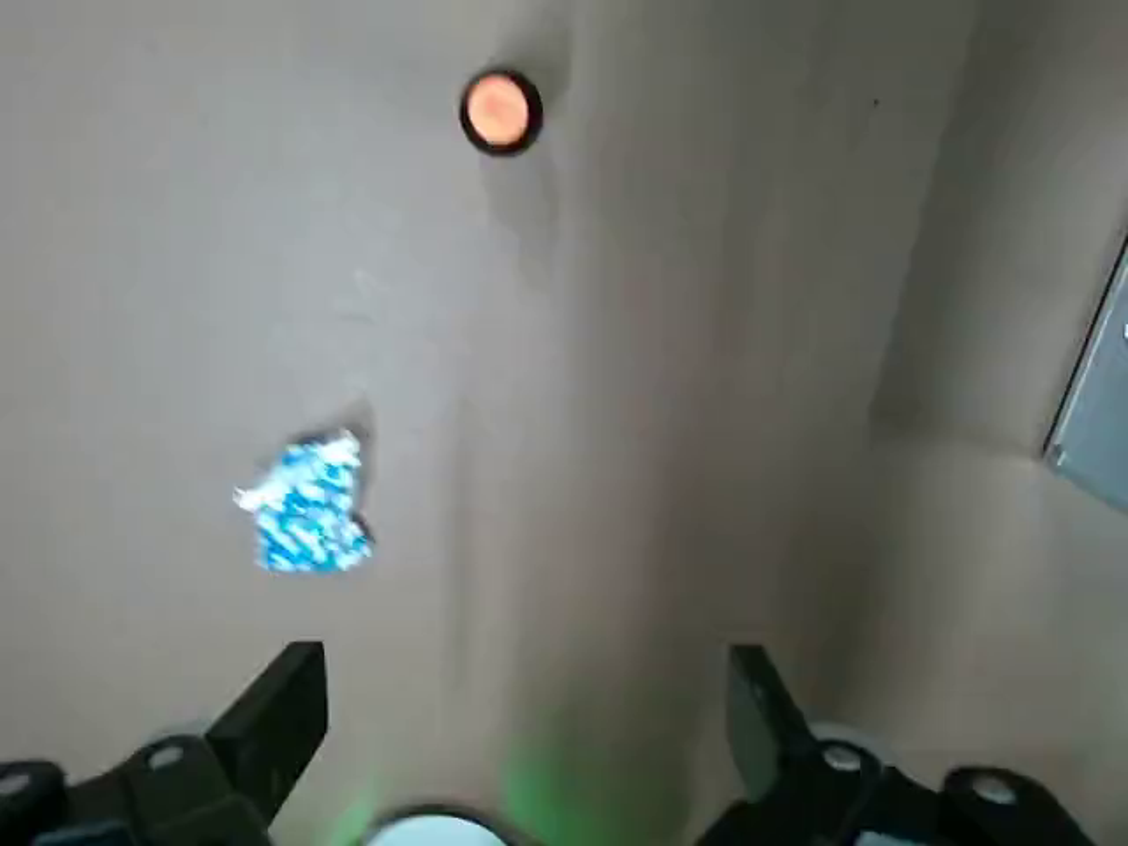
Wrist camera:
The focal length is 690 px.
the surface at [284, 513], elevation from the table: 17 mm
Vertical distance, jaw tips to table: 344 mm
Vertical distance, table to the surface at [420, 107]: 0 mm
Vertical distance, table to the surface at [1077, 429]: 25 mm
